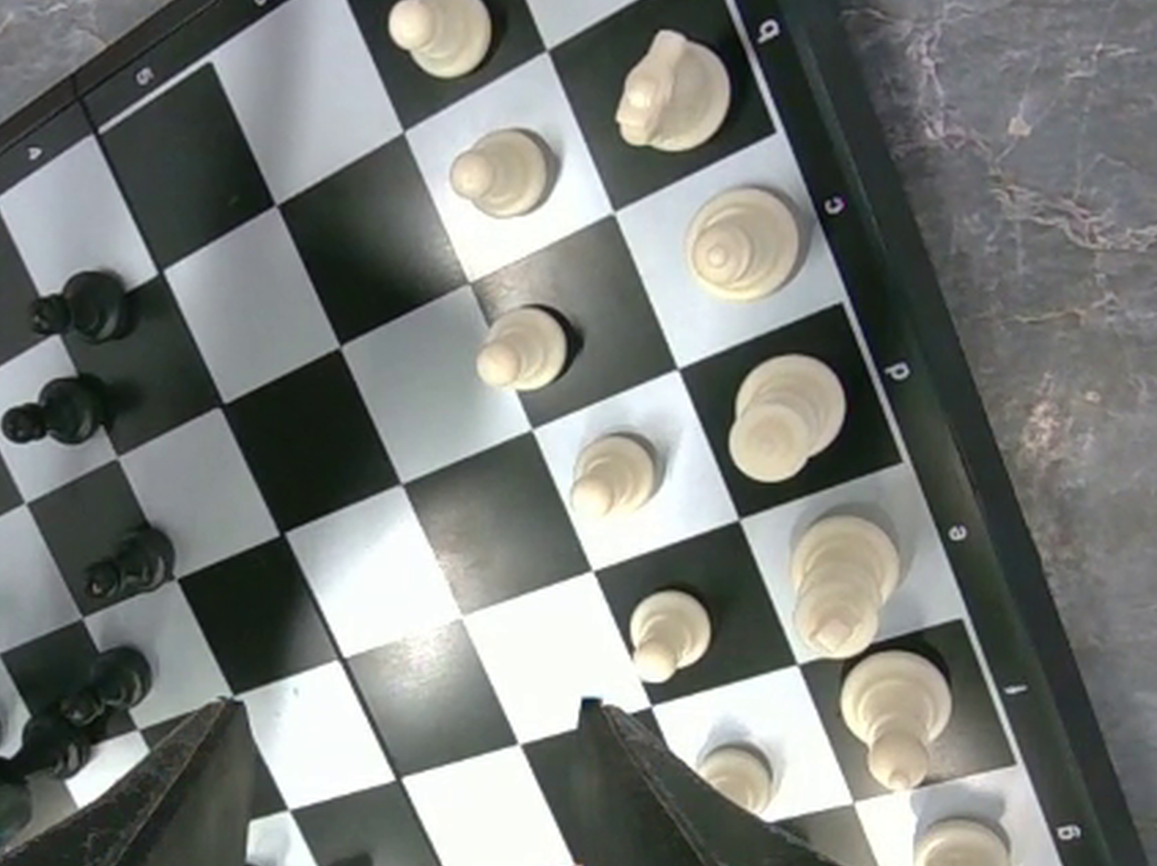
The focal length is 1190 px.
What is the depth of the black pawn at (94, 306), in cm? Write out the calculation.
True span ≈ 2.1 cm
Endpoints: (37, 306), (127, 306)
Span in the image = 127 - 37 = 90 px
Distance = focal length * true span / span in the image = 1190 * 2.1 / 90 = 27.8 cm
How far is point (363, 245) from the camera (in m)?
0.240
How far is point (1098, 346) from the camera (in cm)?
21.3
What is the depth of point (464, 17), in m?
0.214
